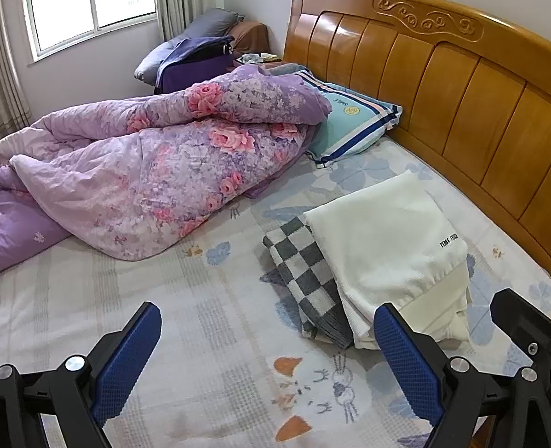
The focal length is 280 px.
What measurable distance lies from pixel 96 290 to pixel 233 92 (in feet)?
2.057

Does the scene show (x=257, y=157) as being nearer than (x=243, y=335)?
No

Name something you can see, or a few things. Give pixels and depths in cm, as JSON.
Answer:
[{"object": "folded cream sweatshirt", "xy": [386, 249], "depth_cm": 51.0}, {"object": "rumpled purple floral quilt", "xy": [138, 174], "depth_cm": 70.5}, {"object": "folded grey-and-white checkered garment", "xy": [295, 271], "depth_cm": 57.0}, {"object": "striped teal pillow", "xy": [352, 123], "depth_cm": 95.4}, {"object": "wooden headboard", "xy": [473, 101], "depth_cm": 61.7}, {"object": "printed bedsheet", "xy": [198, 345], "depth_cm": 50.5}]

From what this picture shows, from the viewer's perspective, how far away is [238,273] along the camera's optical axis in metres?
0.638

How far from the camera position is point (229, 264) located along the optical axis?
65.7 centimetres

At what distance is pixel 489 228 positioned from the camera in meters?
0.711

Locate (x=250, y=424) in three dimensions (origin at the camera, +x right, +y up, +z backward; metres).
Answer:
(-0.042, -0.351, -0.407)

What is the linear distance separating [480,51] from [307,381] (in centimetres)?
94.0

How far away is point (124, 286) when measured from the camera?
1.968 feet

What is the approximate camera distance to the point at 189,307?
0.571m

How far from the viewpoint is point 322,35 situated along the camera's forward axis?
1.126 meters

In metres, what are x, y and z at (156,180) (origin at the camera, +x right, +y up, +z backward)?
(-0.308, 0.113, -0.687)

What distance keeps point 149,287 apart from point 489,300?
33.12 inches

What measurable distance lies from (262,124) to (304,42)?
0.814 metres

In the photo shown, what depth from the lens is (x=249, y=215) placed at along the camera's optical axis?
2.521ft

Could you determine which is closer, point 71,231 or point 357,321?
point 357,321

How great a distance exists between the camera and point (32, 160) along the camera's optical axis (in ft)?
2.211

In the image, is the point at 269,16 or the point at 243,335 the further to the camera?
the point at 269,16
